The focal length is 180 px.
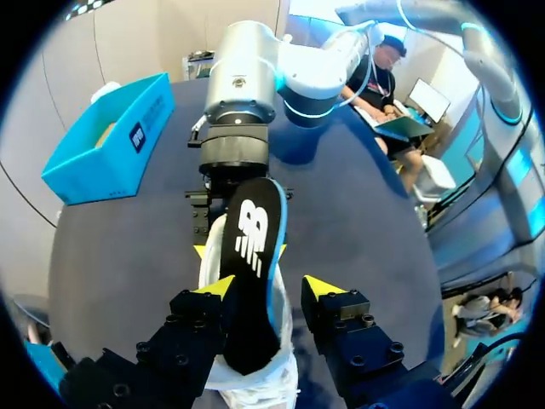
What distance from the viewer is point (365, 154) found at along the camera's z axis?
1.399 feet

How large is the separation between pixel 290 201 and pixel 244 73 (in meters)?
0.224

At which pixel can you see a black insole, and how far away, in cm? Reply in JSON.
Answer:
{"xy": [251, 273], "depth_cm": 10.9}

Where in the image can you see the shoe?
[256, 384]

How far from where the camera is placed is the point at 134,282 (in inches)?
8.45

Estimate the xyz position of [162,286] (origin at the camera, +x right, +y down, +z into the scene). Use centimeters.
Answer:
(-16.7, 12.0, 22.2)

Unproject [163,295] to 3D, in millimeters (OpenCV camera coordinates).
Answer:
(-163, 132, 215)

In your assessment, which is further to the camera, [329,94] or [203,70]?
[203,70]

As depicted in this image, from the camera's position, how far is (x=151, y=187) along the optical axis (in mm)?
309

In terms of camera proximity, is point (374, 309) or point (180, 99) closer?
point (374, 309)

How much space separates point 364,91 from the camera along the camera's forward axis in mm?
916

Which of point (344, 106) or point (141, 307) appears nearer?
point (141, 307)

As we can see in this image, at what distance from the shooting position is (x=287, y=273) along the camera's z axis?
25.6 cm

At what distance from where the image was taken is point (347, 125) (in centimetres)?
49.5

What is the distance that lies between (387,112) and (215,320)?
153.3 centimetres

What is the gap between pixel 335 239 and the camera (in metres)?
0.292

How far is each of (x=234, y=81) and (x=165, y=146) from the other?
0.294 m

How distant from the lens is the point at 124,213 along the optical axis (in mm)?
272

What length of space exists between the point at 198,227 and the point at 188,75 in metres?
1.698
